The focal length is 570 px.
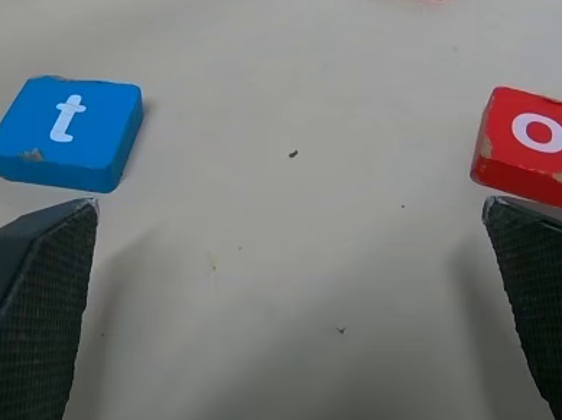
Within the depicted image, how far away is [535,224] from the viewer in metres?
0.090

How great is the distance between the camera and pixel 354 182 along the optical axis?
14.2 cm

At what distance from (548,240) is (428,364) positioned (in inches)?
1.51

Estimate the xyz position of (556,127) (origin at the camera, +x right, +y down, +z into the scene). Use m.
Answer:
(0.068, -0.021, 0.145)

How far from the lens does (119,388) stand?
107 millimetres

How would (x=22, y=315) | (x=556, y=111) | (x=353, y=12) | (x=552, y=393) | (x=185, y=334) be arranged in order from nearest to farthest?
(x=22, y=315), (x=552, y=393), (x=185, y=334), (x=556, y=111), (x=353, y=12)

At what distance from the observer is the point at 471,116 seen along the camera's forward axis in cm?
15.8

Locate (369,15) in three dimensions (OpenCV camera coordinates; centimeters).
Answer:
(3.0, -6.6, 18.9)

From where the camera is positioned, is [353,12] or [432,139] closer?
[432,139]

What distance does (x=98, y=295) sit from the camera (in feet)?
0.389

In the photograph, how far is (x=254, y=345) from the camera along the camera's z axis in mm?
115

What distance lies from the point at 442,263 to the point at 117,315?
0.070 m

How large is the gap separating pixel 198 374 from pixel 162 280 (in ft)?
0.072

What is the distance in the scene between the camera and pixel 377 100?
0.527 feet

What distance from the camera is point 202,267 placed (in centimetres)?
12.5

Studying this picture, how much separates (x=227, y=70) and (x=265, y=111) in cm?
2.1

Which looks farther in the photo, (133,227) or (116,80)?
(116,80)

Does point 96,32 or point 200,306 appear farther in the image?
point 96,32

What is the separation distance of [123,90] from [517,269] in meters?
0.101

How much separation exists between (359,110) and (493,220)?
62 mm

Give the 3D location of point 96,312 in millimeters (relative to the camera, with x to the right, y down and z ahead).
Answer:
(-38, 21, 116)

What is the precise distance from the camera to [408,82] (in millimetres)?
166

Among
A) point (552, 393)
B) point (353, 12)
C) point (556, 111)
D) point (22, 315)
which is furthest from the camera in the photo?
point (353, 12)
